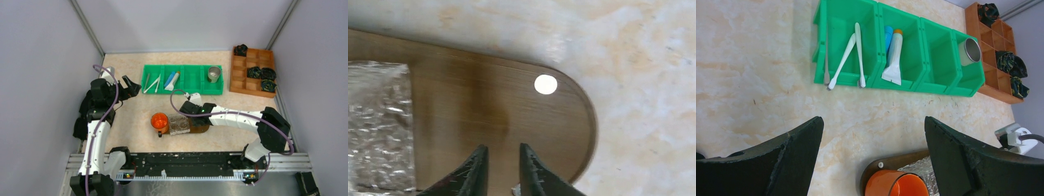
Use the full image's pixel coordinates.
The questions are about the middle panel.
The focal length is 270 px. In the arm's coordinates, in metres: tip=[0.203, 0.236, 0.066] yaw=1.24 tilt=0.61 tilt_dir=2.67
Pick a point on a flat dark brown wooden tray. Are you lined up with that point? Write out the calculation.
Flat dark brown wooden tray: pixel (496, 105)
Where the gripper would land if lowered straight down: (500, 133)
Gap right in the image ≈ -0.002 m
Gap up in the image ≈ 0.018 m
Image right, in the arm's axes = (cos(yaw), sin(yaw)) = (cos(1.24), sin(1.24)) = (0.325, 0.946)
Image up, in the arm's axes = (-sin(yaw), cos(yaw)) = (-0.946, 0.325)
Move = gap right × image right + gap up × image up = -0.002 × (0.325, 0.946) + 0.018 × (-0.946, 0.325) = (-0.018, 0.004) m
Goal = tip + move = (0.203, 0.236) + (-0.018, 0.004) = (0.185, 0.240) m
Length of the move = √((-0.018)² + 0.004²) = 0.018 m
Lined up (within 0.02 m)? 0.018 < 0.02, so yes
